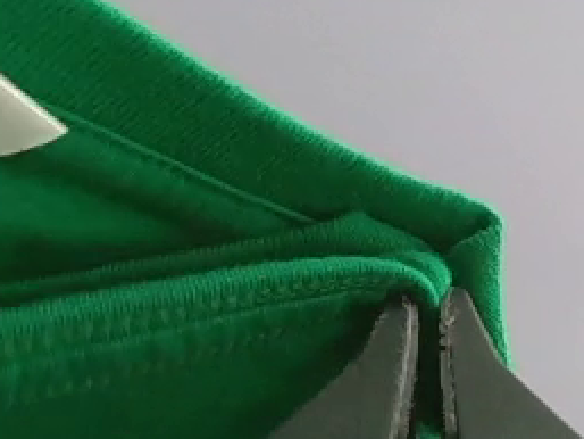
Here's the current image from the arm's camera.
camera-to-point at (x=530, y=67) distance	26.4 in
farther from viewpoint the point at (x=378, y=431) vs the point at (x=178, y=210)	The point at (x=178, y=210)
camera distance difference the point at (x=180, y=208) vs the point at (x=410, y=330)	1.2 in
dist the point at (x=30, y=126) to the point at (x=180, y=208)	1.0 in
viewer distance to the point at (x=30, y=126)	5.5 in
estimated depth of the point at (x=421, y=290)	5.4 in
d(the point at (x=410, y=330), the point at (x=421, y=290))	0.7 in
